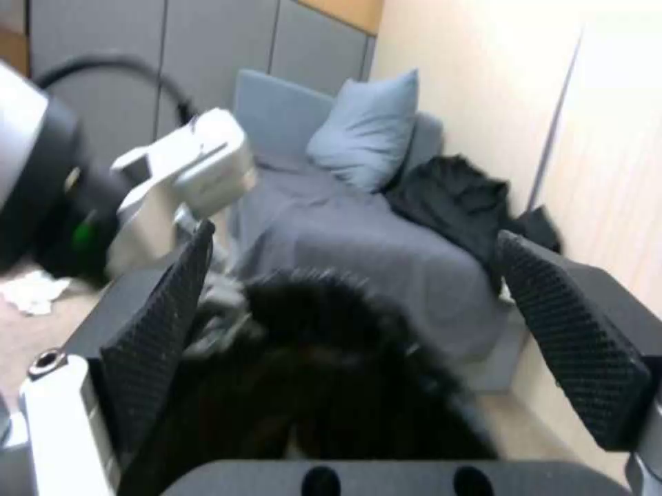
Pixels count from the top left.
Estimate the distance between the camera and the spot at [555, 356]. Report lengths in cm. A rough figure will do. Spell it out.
ten centimetres
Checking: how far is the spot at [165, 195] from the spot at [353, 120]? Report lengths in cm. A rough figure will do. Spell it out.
one hundred twenty-four centimetres
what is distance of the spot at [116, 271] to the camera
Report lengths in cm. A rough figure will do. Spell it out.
eighteen centimetres
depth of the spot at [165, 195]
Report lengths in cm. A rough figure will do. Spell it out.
nineteen centimetres
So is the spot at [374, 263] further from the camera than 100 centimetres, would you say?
nope
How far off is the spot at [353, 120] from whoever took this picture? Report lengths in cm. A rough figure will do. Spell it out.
one hundred thirty-six centimetres
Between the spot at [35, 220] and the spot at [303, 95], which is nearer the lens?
the spot at [35, 220]
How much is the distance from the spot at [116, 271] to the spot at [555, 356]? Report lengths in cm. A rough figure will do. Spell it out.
twenty centimetres
